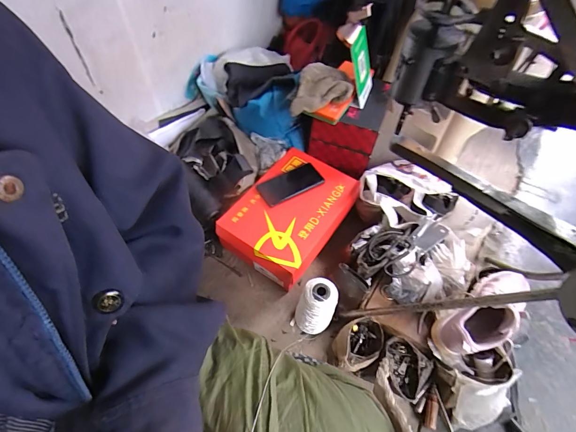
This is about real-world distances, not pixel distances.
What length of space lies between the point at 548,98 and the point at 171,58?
2.436 feet

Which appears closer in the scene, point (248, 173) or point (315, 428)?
point (315, 428)

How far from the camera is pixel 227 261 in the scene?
2.597 feet

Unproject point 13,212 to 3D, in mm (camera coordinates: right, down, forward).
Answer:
(-137, -2, 166)

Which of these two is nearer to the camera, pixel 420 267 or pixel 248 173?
pixel 420 267

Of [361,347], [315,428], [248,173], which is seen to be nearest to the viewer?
[315,428]

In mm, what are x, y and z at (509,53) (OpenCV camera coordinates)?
(203, -150, 305)

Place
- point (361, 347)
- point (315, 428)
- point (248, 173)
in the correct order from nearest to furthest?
1. point (315, 428)
2. point (361, 347)
3. point (248, 173)

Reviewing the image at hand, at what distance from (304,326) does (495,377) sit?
1.157 ft

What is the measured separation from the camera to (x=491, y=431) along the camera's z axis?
61.6cm

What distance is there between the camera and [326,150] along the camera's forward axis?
0.840m

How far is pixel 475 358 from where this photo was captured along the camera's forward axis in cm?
61.8

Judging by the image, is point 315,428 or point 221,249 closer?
point 315,428

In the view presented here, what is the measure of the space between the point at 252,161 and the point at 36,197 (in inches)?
25.53

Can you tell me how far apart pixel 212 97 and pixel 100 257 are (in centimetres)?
71.3

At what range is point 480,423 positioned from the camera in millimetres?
608

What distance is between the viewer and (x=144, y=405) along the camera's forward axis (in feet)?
0.777

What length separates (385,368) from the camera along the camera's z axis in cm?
39.3

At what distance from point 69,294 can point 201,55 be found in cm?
79.6

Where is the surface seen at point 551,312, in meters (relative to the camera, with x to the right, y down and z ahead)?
(0.570, 0.207, 0.716)

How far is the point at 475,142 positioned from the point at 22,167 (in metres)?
1.080

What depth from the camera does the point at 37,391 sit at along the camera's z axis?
217mm

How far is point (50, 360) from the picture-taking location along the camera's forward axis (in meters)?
0.208
